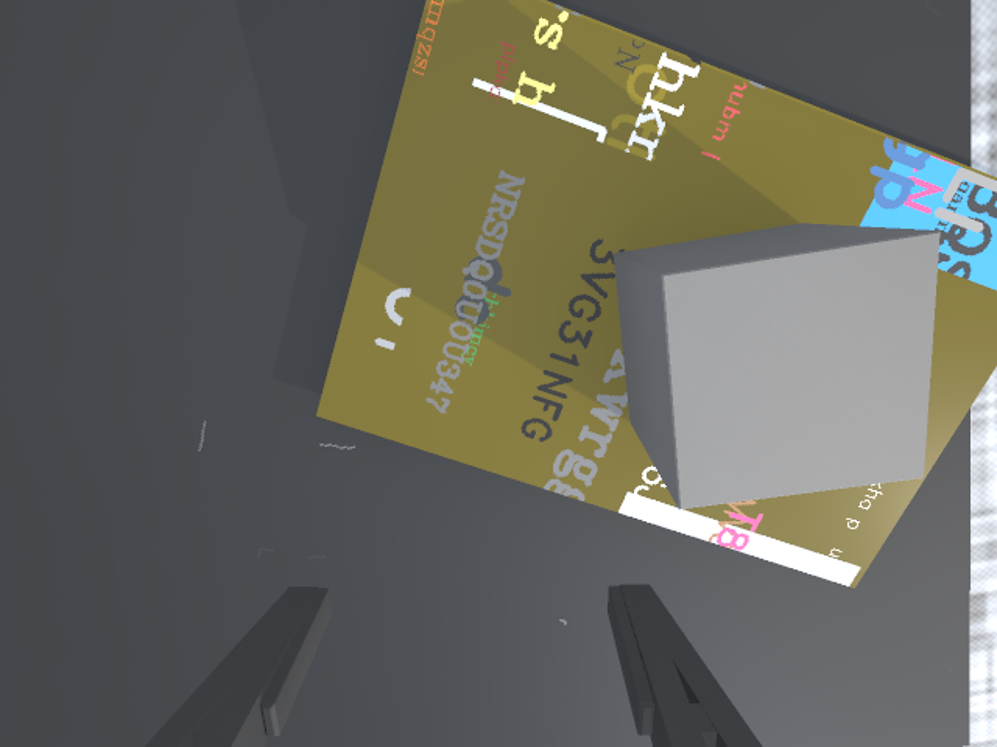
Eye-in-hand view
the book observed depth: 140 mm
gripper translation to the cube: Right by 56 mm, up by 28 mm and forward by 31 mm
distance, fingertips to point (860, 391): 81 mm
